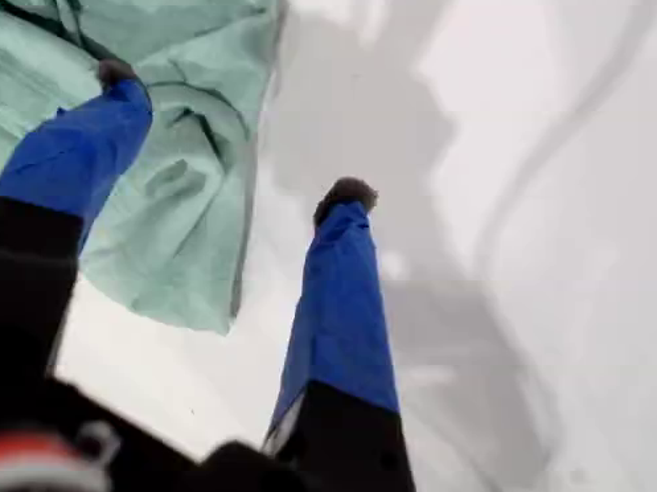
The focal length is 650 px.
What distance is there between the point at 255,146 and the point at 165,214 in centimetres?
6.0

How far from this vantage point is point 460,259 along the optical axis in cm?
28.3

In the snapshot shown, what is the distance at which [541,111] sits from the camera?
0.25 m

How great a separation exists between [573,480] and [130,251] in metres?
0.24

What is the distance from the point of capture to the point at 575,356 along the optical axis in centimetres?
27.7

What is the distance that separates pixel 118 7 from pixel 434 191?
0.569ft

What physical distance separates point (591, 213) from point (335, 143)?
0.359 feet

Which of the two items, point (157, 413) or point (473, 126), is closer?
point (473, 126)

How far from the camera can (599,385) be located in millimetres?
277

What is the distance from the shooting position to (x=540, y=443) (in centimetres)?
29.4

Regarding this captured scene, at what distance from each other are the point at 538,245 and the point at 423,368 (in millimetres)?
79

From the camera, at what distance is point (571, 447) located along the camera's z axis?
0.949ft

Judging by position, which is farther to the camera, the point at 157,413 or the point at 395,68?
the point at 157,413

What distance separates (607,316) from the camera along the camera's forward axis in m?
0.27

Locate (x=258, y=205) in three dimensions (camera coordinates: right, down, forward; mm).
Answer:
(-34, -19, 309)

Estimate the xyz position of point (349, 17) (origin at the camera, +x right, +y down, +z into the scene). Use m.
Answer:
(0.009, -0.095, 0.269)

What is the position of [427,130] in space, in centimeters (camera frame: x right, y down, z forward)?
(4.1, -4.8, 27.1)

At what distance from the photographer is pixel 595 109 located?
0.25 meters

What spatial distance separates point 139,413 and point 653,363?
0.887ft

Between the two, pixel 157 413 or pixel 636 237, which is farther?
pixel 157 413

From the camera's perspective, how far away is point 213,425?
36.0cm
